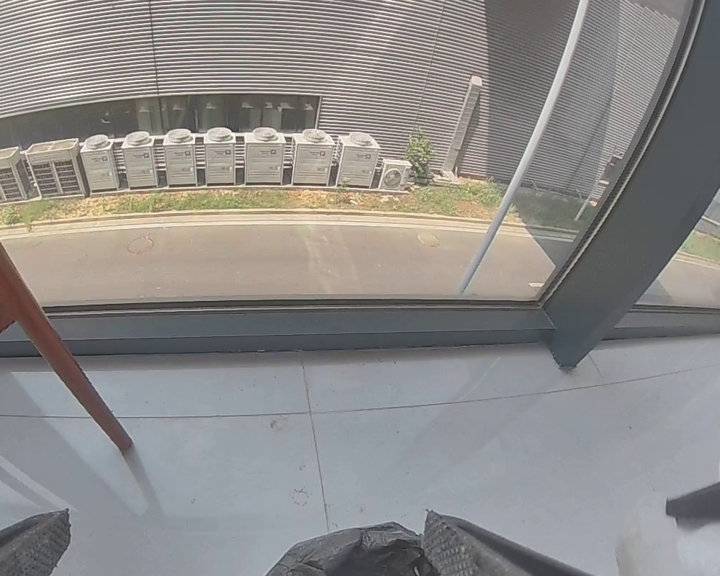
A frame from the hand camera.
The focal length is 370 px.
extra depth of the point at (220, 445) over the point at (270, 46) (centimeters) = 12.3
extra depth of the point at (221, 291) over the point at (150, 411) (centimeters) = 12.7
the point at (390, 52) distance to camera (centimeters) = 47.1
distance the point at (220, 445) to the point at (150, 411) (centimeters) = 14.0
